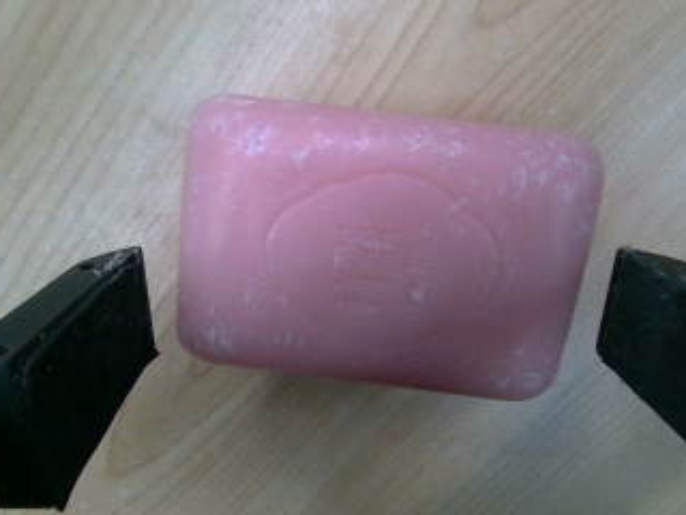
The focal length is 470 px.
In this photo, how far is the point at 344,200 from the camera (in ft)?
0.269

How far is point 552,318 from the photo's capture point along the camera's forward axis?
86mm

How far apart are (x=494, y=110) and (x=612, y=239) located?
0.042 m

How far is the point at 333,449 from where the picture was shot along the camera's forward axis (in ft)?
0.408

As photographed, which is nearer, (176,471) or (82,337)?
(82,337)

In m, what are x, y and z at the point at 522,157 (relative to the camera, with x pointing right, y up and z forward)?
(0.031, 0.017, 0.081)

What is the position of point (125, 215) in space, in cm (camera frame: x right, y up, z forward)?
(-5.4, 1.0, 11.4)

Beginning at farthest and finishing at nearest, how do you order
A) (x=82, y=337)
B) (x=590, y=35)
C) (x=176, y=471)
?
(x=176, y=471) > (x=590, y=35) > (x=82, y=337)

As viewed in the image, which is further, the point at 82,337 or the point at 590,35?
the point at 590,35

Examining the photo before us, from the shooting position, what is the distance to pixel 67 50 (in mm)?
107

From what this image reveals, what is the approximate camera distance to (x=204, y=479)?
127mm

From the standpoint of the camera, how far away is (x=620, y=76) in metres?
0.105

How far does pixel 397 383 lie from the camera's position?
9.0 centimetres

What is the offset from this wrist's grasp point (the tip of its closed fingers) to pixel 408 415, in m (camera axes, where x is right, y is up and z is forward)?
(0.012, -0.034, 0.008)

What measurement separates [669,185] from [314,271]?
8.7 centimetres

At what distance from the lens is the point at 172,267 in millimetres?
116

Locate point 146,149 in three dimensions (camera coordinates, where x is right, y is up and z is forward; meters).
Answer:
(-0.048, 0.026, 0.111)

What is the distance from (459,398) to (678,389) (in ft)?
0.177

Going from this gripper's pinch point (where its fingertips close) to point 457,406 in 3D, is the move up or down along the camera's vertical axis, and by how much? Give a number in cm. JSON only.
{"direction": "down", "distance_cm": 3.1}

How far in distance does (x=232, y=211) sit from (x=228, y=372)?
56 mm

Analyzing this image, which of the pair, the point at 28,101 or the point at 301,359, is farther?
the point at 28,101

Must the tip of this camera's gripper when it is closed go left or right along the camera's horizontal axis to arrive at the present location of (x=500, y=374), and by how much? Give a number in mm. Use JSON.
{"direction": "right", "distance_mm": 24}

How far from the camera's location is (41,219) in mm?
114

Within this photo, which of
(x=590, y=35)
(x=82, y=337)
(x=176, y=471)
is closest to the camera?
(x=82, y=337)

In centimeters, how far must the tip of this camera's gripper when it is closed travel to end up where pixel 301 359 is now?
3.1

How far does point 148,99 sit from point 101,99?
1.2 cm
